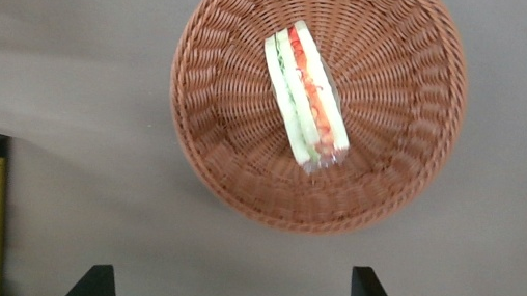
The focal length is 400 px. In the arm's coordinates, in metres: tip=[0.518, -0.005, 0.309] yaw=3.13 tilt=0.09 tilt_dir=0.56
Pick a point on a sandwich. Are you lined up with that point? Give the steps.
Sandwich: at (306, 97)
Spot straight below the gripper: (273, 132)
Gap right in the picture ≈ 0.033 m
Gap up in the picture ≈ 0.048 m
Picture right, in the arm's axes = (cos(yaw), sin(yaw)) = (cos(3.13), sin(3.13)) = (-1.000, 0.012)
Picture up, in the arm's axes = (-sin(yaw), cos(yaw)) = (-0.012, -1.000)
Move = gap right · picture right + gap up · picture up = 0.033 · (-1.000, 0.012) + 0.048 · (-0.012, -1.000) = (-0.034, -0.048) m
Target = tip + move = (0.518, -0.005) + (-0.034, -0.048) = (0.484, -0.053) m
Length of the move = √((-0.034)² + (-0.048)²) = 0.059 m
Lined up (within 0.02 m)? 0.059 ≥ 0.02, so no
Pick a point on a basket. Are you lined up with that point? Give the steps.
Basket: at (212, 148)
Spot straight below the gripper: (273, 132)
Gap right in the picture ≈ -0.067 m
Gap up in the picture ≈ -0.013 m
Picture right, in the arm's axes = (cos(yaw), sin(yaw)) = (cos(3.13), sin(3.13)) = (-1.000, 0.012)
Picture up, in the arm's axes = (-sin(yaw), cos(yaw)) = (-0.012, -1.000)
Move = gap right · picture right + gap up · picture up = -0.067 · (-1.000, 0.012) + (-0.013) · (-0.012, -1.000) = (0.067, 0.012) m
Target = tip + move = (0.518, -0.005) + (0.067, 0.012) = (0.585, 0.007) m
Length of the move = √(0.067² + 0.012²) = 0.068 m
Lined up (within 0.02 m)? 0.068 ≥ 0.02, so no
